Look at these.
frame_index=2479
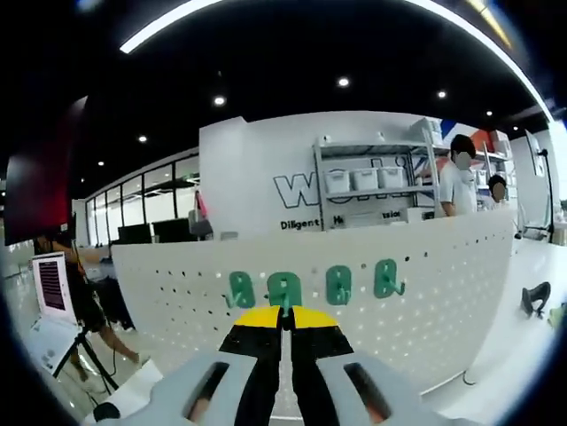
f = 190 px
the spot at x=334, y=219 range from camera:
252 cm
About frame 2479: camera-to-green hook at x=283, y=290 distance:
13 cm
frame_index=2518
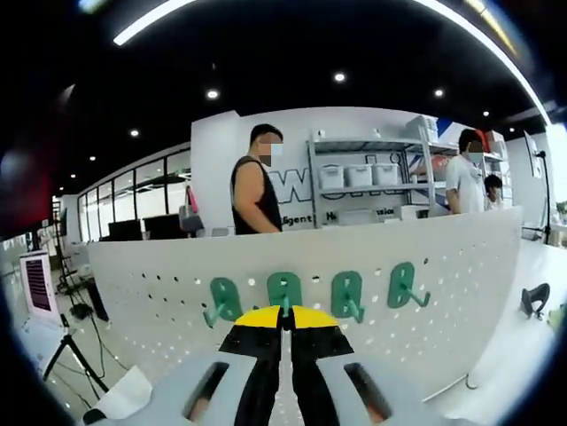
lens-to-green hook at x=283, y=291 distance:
14 cm
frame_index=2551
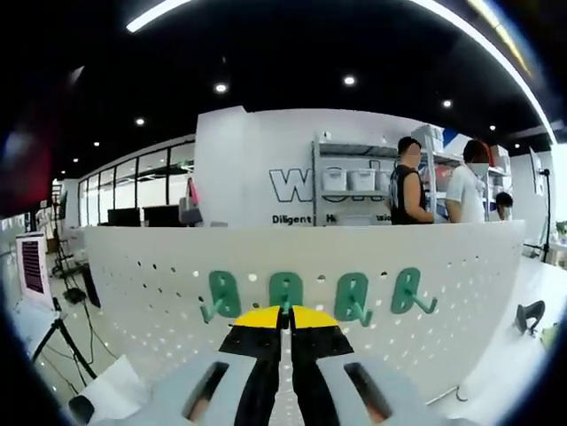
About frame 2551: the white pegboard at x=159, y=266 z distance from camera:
15 cm
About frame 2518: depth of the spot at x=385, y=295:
14 cm
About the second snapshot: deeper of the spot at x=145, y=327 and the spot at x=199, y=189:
The spot at x=199, y=189
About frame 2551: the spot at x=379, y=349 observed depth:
14 cm
